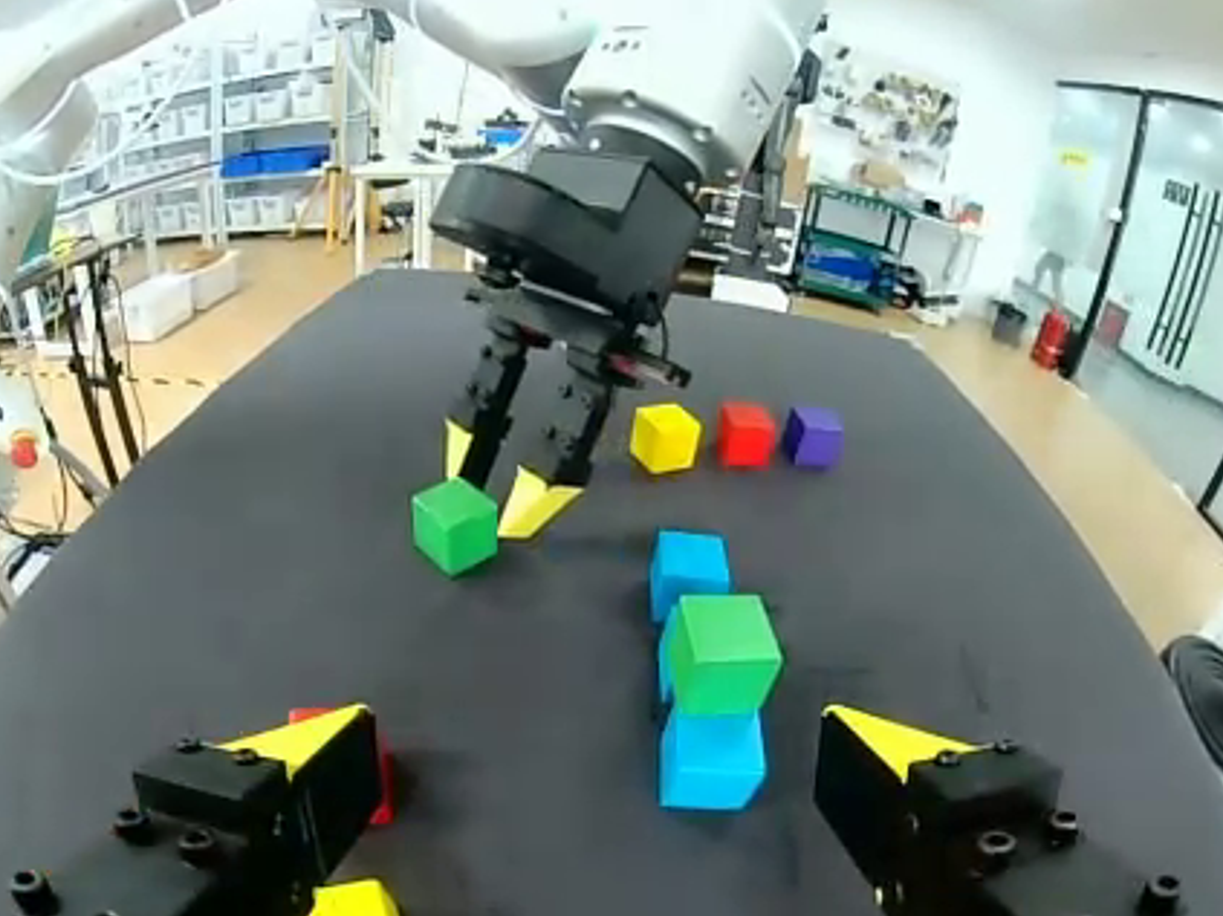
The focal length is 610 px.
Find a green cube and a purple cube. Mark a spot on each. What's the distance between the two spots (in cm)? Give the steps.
Green cube: pixel (721, 651), depth ≈ 18.4 cm
Purple cube: pixel (816, 434), depth ≈ 39.2 cm
Difference in the image plane ≈ 13.5 cm
Depth difference = 39.2 - 18.4 = 20.8 cm
Distance = √(difference in the image plane² + depth difference²) = √(13.5² + 20.8²) = 24.8 cm
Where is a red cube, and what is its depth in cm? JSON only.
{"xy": [747, 429], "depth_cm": 37.8}
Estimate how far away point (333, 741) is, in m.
0.085
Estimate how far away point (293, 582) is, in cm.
25.6
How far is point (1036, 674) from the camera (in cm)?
26.1
